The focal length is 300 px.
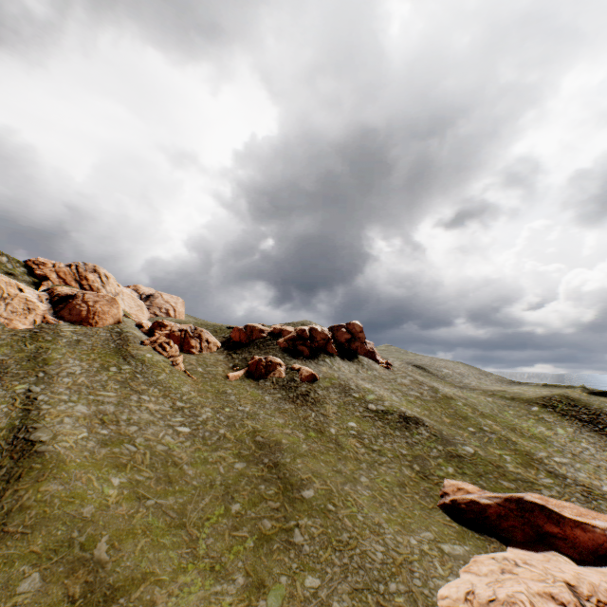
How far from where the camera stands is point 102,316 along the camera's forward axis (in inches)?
1964

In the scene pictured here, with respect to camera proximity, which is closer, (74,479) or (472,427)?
(74,479)

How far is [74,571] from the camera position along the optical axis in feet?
56.9

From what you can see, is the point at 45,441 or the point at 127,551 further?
the point at 45,441

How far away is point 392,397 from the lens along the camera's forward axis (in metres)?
49.0

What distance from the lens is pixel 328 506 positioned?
2533 centimetres

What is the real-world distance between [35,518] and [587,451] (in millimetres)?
60987

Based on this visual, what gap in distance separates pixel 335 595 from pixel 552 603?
1294 centimetres

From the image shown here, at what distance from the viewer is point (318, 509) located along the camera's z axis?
24969mm

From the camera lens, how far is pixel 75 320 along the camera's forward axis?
47969 millimetres

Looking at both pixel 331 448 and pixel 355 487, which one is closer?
pixel 355 487

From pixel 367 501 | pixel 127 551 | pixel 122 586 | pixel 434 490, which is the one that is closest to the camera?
pixel 122 586

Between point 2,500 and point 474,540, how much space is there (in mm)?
35348

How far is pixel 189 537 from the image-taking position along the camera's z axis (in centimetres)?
2112

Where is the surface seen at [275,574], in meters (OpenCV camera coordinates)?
(-1.81, 17.52, 19.64)

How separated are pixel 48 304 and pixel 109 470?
37330mm

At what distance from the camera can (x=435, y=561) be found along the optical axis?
2248cm

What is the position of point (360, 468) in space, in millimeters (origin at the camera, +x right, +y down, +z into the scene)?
(6038, 17316, 31938)

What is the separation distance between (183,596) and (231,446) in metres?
14.6

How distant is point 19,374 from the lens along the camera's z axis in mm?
32500

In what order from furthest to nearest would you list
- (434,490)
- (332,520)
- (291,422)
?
1. (291,422)
2. (434,490)
3. (332,520)

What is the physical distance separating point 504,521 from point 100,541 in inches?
1260

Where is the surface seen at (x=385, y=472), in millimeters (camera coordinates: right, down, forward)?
(8684, 17920, 32125)
